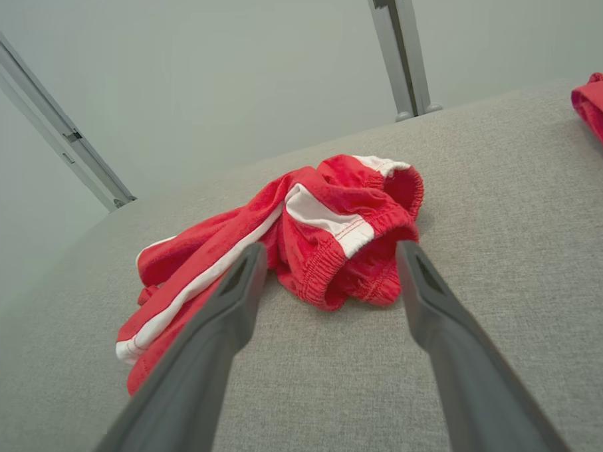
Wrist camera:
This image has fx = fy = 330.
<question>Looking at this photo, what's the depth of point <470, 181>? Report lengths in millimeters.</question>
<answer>From the viewpoint of this photo, point <470, 181> is 267 mm away.</answer>
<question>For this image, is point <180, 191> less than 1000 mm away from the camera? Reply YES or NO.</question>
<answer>YES</answer>
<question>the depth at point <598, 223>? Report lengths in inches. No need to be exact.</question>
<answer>Relative to the camera, point <598, 223> sits at a depth of 7 in.</answer>
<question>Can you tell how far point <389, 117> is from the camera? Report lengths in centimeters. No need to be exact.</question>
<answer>Point <389, 117> appears at a camera distance of 80 cm.</answer>
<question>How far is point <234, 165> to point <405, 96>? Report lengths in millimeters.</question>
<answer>Between point <234, 165> and point <405, 96>, the distance is 525 mm.</answer>
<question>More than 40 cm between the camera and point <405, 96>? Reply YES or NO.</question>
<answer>YES</answer>
